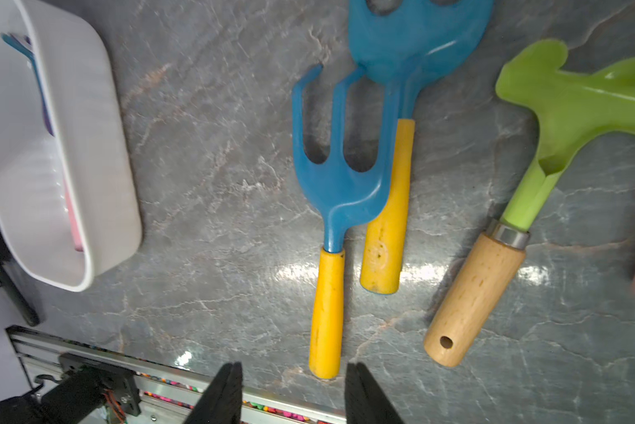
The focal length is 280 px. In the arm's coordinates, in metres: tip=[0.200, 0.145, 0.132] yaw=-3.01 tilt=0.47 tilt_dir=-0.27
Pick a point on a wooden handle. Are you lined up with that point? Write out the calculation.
Wooden handle: pixel (492, 264)
Where the gripper would land: (359, 261)
Gap right in the picture ≈ 0.071 m
Gap up in the picture ≈ 0.013 m
Picture right, in the arm's axes = (cos(yaw), sin(yaw)) = (cos(-3.01), sin(-3.01)) = (-0.991, -0.131)
Picture up, in the arm's axes = (-sin(yaw), cos(yaw)) = (0.131, -0.991)
Move = gap right × picture right + gap up × picture up = 0.071 × (-0.991, -0.131) + 0.013 × (0.131, -0.991) = (-0.069, -0.022) m
New position = tip + move = (0.200, 0.145) + (-0.069, -0.022) = (0.131, 0.123) m
Length of the move = √((-0.069)² + (-0.022)²) = 0.072 m
Lined up (within 0.02 m)? 0.072 ≥ 0.02, so no
